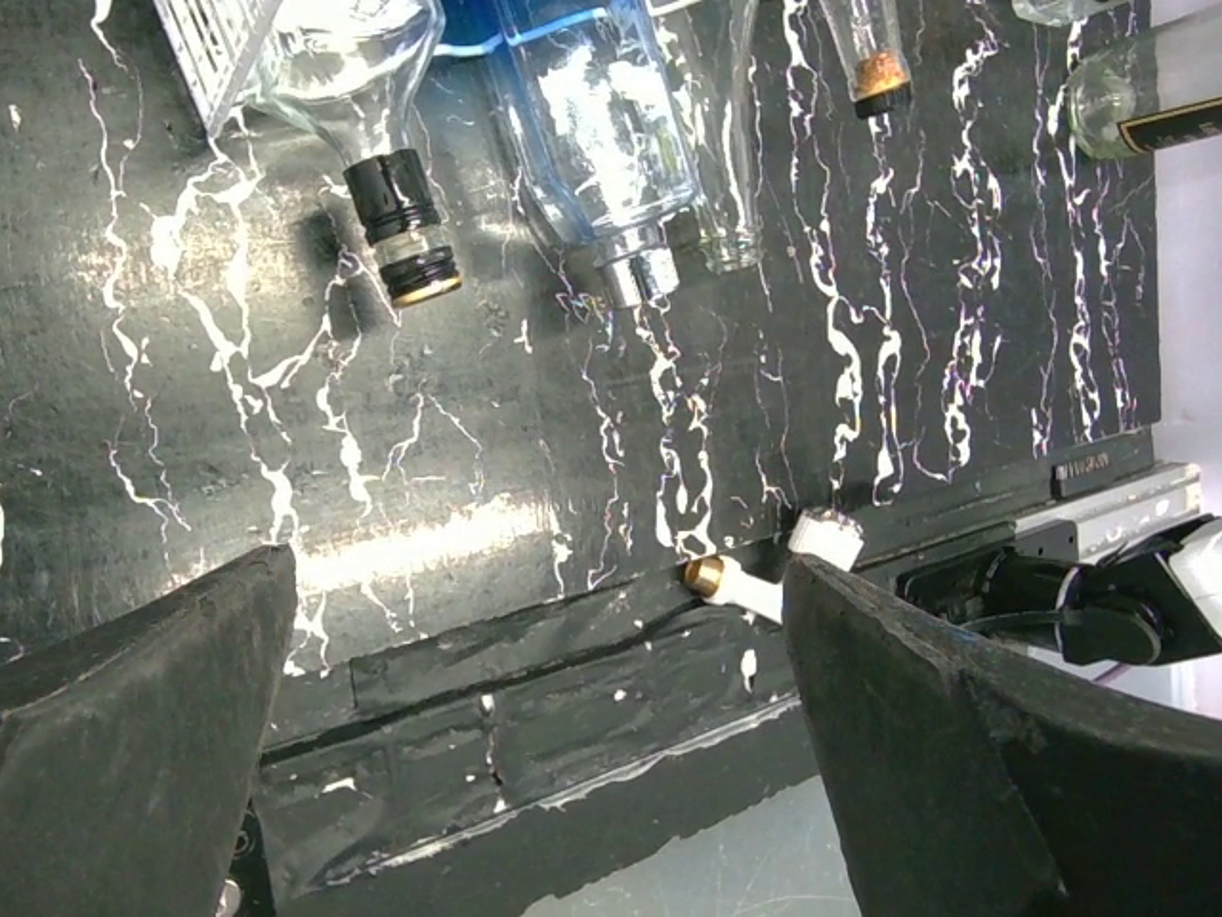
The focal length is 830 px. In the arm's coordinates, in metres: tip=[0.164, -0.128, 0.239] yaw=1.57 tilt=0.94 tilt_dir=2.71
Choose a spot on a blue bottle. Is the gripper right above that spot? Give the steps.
Blue bottle: at (577, 65)
Where the gripper would land: (272, 483)
Gap right in the image ≈ 0.102 m
Gap up in the image ≈ 0.166 m
Image right, in the arm's axes = (cos(yaw), sin(yaw)) = (cos(1.57), sin(1.57)) = (0.001, 1.000)
Image up, in the arm's axes = (-sin(yaw), cos(yaw)) = (-1.000, 0.001)
Move = gap right × image right + gap up × image up = 0.102 × (0.001, 1.000) + 0.166 × (-1.000, 0.001) = (-0.166, 0.102) m
Goal = tip + move = (0.164, -0.128) + (-0.166, 0.102) = (-0.002, -0.026) m
Distance to move = √((-0.166)² + 0.102²) = 0.195 m
Lined up (within 0.02 m)? 0.195 ≥ 0.02, so no
